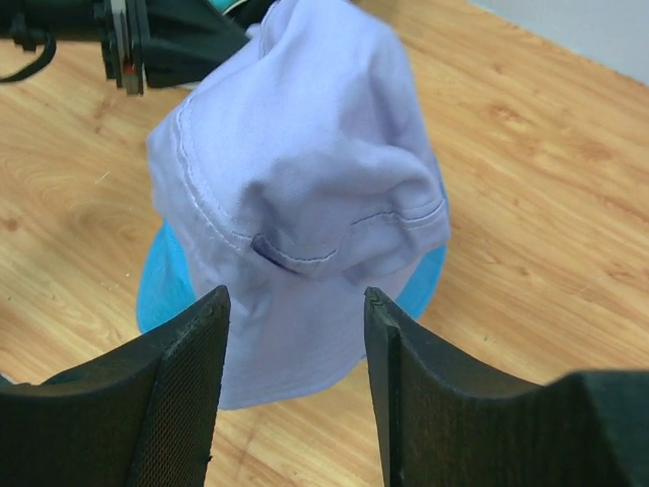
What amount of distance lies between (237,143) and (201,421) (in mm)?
97

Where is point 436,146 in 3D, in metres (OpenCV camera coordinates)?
(0.134, -0.116, 0.523)

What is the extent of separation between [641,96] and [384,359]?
651 mm

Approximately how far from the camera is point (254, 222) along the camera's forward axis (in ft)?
0.537

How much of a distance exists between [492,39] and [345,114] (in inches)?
21.10

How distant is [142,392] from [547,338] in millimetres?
459

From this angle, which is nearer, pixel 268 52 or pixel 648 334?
pixel 268 52

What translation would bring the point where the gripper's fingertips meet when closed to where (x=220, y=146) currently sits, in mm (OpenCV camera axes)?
(-30, -55, 13)

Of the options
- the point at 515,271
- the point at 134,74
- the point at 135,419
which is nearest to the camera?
the point at 135,419

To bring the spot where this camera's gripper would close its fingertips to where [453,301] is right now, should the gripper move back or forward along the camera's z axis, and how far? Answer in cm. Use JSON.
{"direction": "forward", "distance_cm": 30.6}

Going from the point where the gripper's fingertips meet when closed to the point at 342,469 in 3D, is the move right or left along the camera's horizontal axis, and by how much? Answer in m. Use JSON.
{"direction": "right", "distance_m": 0.025}

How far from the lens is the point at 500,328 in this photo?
1.465 ft

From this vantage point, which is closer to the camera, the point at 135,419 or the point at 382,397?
the point at 135,419

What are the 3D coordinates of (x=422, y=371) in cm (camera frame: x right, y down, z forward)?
(1.8, 2.3, 7.9)

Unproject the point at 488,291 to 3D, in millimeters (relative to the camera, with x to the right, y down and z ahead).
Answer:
(172, 51, 460)

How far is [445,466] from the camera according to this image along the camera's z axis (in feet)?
0.207

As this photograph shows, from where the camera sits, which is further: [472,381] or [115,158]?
[115,158]

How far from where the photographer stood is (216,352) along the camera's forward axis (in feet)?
0.397

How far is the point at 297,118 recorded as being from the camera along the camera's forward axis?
0.519 feet

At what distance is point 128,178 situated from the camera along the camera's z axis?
48.5 cm

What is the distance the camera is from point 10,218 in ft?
1.506

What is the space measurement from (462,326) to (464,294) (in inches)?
1.31

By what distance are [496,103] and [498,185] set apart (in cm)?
11.8

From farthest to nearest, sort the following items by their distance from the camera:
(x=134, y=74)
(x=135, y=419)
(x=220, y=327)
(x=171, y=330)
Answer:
(x=134, y=74) > (x=220, y=327) > (x=171, y=330) > (x=135, y=419)

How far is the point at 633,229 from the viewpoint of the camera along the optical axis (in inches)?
19.57

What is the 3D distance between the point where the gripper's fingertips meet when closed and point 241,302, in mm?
47

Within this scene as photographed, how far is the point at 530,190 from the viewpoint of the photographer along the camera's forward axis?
0.508 metres
